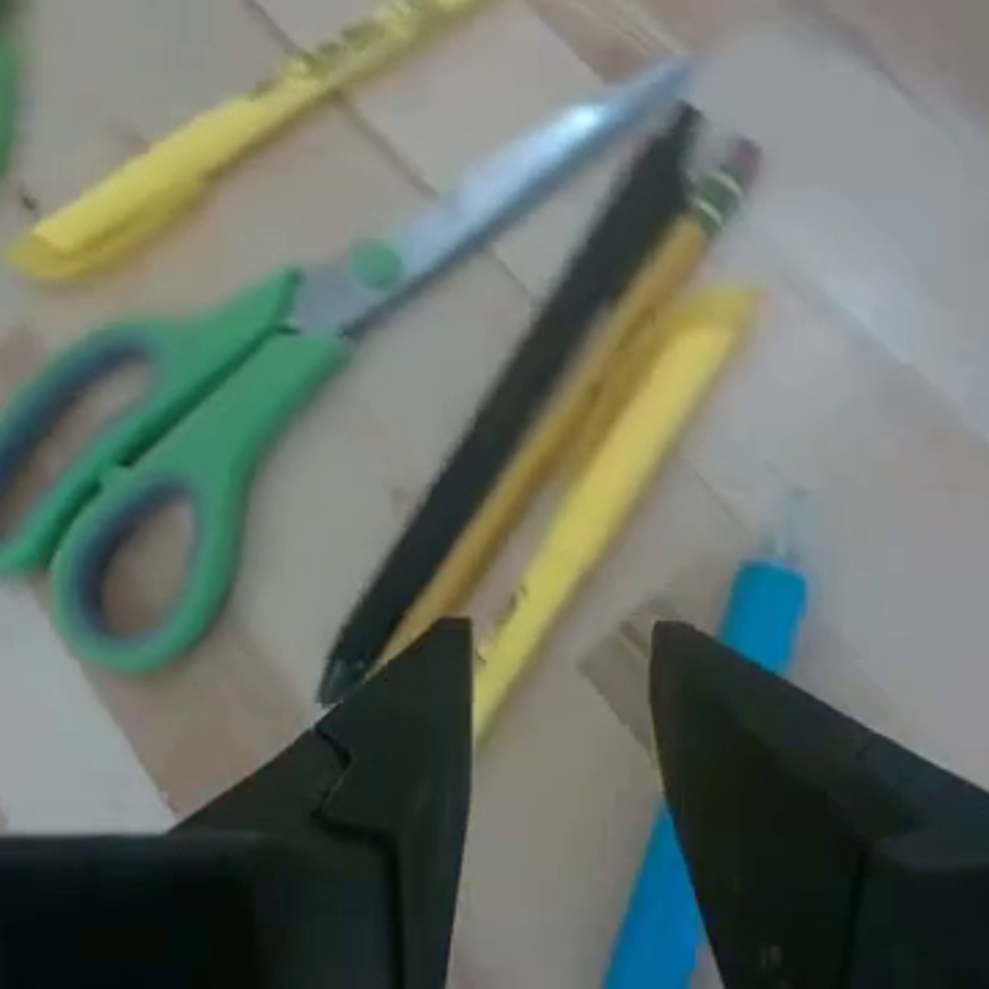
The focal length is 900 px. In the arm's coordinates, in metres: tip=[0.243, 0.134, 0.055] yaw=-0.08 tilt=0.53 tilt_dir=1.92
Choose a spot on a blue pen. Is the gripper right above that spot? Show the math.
Blue pen: at (660, 918)
Where the gripper would land: (615, 635)
Error right in the picture ≈ 0.009 m
Error up in the picture ≈ -0.051 m
Picture right, in the arm's axes = (cos(yaw), sin(yaw)) = (cos(-0.08), sin(-0.08)) = (0.997, -0.080)
Picture up, in the arm's axes = (-sin(yaw), cos(yaw)) = (0.080, 0.997)
Move = error right × picture right + error up × picture up = 0.009 × (0.997, -0.080) + (-0.051) × (0.080, 0.997) = (0.005, -0.052) m
New position = tip + move = (0.243, 0.134) + (0.005, -0.052) = (0.248, 0.082) m
Distance to move = √(0.005² + (-0.052)²) = 0.052 m
Lined up (within 0.02 m)? 0.052 ≥ 0.02, so no
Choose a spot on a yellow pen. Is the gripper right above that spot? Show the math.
Yellow pen: at (600, 495)
Where the gripper would land: (615, 635)
Error right in the picture ≈ -0.001 m
Error up in the picture ≈ 0.027 m
Picture right, in the arm's axes = (cos(yaw), sin(yaw)) = (cos(-0.08), sin(-0.08)) = (0.997, -0.080)
Picture up, in the arm's axes = (-sin(yaw), cos(yaw)) = (0.080, 0.997)
Move = error right × picture right + error up × picture up = -0.001 × (0.997, -0.080) + 0.027 × (0.080, 0.997) = (0.001, 0.027) m
New position = tip + move = (0.243, 0.134) + (0.001, 0.027) = (0.244, 0.161) m
Distance to move = √(0.001² + 0.027²) = 0.027 m
Lined up (within 0.02 m)? 0.027 ≥ 0.02, so no
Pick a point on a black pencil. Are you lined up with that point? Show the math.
Black pencil: at (517, 385)
Where the gripper would land: (615, 635)
Error right in the picture ≈ -0.019 m
Error up in the picture ≈ 0.052 m
Picture right, in the arm's axes = (cos(yaw), sin(yaw)) = (cos(-0.08), sin(-0.08)) = (0.997, -0.080)
Picture up, in the arm's axes = (-sin(yaw), cos(yaw)) = (0.080, 0.997)
Move = error right × picture right + error up × picture up = -0.019 × (0.997, -0.080) + 0.052 × (0.080, 0.997) = (-0.015, 0.053) m
New position = tip + move = (0.243, 0.134) + (-0.015, 0.053) = (0.228, 0.187) m
Distance to move = √((-0.015)² + 0.053²) = 0.055 m
Lined up (within 0.02 m)? 0.055 ≥ 0.02, so no
